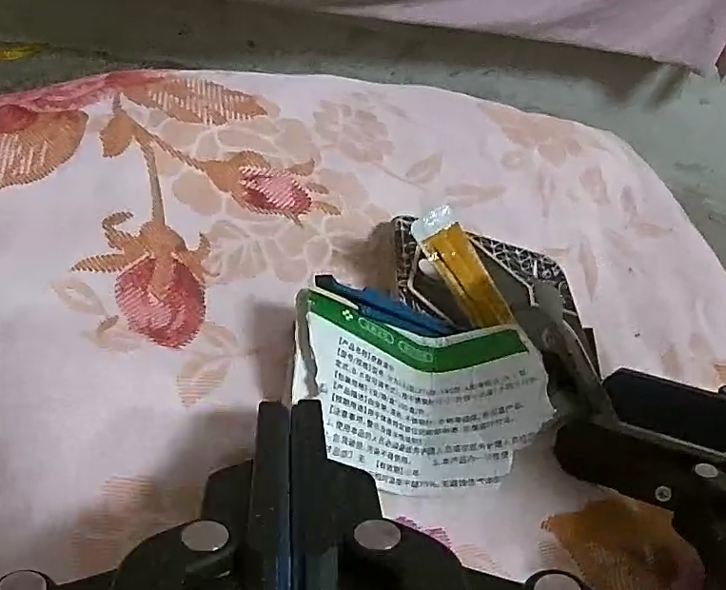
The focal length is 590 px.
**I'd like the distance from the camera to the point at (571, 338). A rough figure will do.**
0.17 m

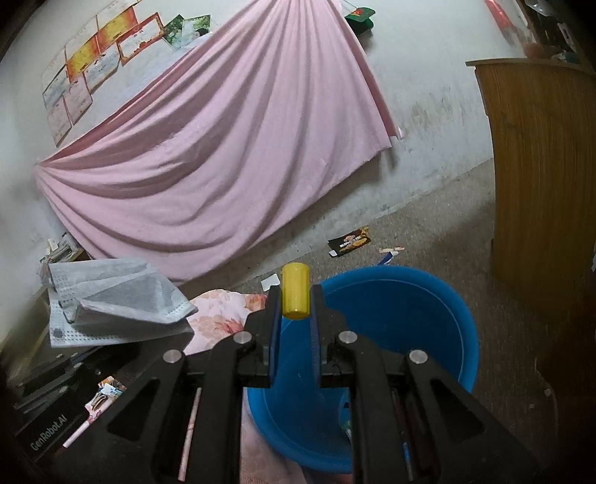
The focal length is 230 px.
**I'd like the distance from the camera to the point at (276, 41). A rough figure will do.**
0.74 m

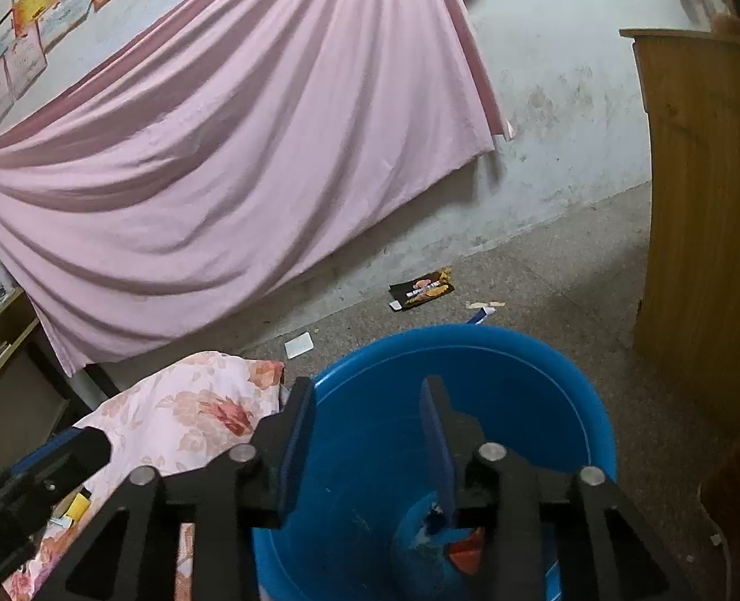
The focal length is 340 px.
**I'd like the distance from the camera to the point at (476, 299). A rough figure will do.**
1.05 m

